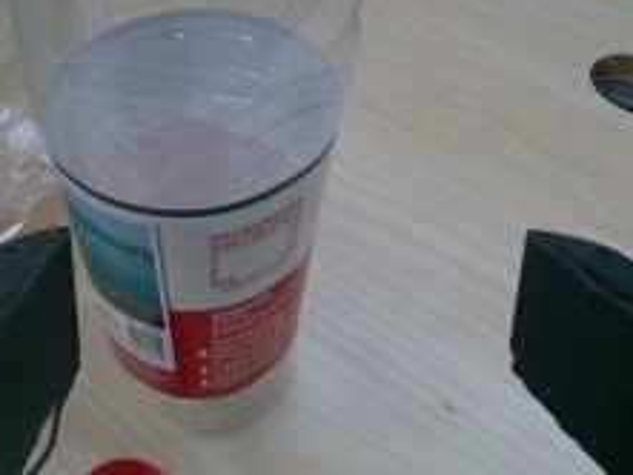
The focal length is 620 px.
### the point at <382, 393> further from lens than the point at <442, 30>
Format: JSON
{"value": false}

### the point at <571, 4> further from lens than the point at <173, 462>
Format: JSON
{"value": true}

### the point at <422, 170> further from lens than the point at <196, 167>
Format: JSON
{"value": true}

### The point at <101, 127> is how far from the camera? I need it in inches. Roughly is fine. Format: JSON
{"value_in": 4}

